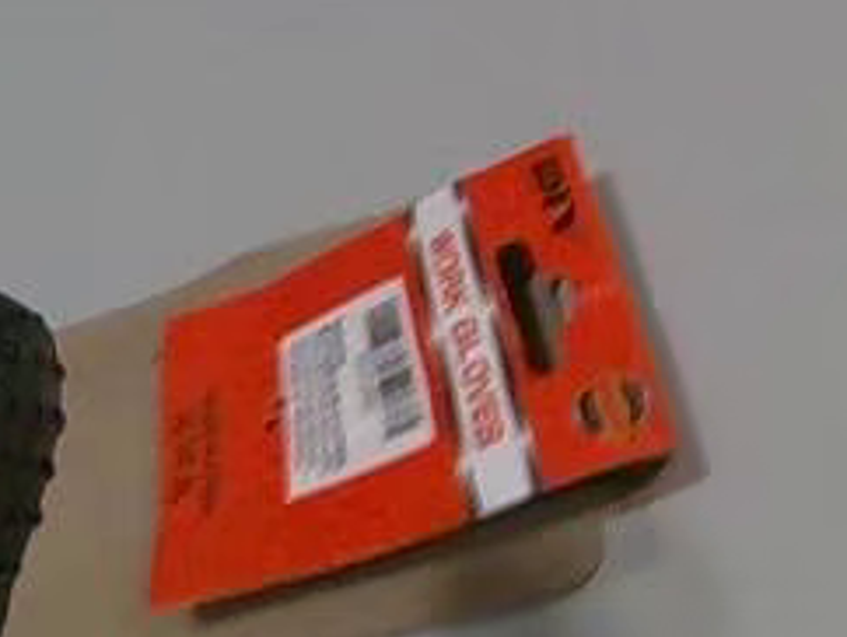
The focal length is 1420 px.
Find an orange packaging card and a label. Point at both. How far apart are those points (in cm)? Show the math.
Orange packaging card: pixel (442, 372), depth ≈ 18.7 cm
Label: pixel (355, 393), depth ≈ 19.1 cm
Difference across the image ≈ 1.2 cm
Depth difference = 19.1 - 18.7 = 0.4 cm
Total distance = √(difference across the image² + depth difference²) = √(1.2² + 0.4²) = 1.3 cm
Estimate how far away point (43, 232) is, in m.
0.250
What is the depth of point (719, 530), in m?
0.163
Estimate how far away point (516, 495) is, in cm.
17.0
